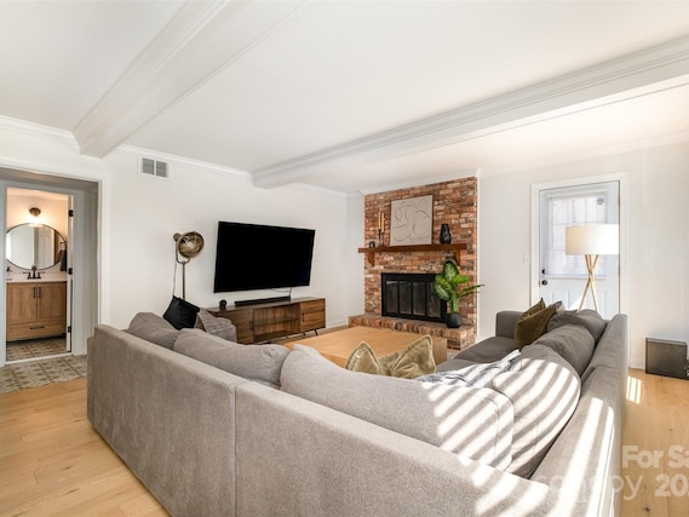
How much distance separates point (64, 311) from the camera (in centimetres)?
545

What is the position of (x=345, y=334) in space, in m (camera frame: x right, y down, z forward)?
(0.02, 0.80, 3.77)

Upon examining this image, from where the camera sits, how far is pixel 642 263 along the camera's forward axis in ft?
12.1

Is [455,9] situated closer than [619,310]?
Yes

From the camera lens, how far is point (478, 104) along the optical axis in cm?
280

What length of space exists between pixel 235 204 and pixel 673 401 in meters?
5.07

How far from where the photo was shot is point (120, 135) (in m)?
3.09

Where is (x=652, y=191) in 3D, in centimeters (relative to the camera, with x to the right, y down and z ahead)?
(322, -69, 362)

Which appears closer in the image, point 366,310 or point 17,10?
point 17,10

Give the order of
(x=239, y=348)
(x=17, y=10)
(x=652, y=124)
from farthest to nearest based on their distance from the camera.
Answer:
(x=652, y=124) → (x=17, y=10) → (x=239, y=348)

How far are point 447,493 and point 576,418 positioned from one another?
1.66 feet

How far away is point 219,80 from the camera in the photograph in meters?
2.55

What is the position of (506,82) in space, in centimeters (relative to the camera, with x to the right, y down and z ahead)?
(115, -124, 249)

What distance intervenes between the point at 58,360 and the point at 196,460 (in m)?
4.06

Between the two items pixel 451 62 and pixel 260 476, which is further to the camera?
pixel 451 62

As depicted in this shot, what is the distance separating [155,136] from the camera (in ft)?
12.1

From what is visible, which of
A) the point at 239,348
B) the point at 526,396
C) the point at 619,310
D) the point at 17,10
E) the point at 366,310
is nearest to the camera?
the point at 526,396

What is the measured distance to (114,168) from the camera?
395 centimetres

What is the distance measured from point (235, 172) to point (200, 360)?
12.3 feet

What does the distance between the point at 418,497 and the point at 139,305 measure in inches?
162

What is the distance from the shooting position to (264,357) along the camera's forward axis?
1.45 meters

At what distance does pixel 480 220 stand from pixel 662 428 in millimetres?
3096

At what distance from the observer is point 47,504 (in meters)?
1.83
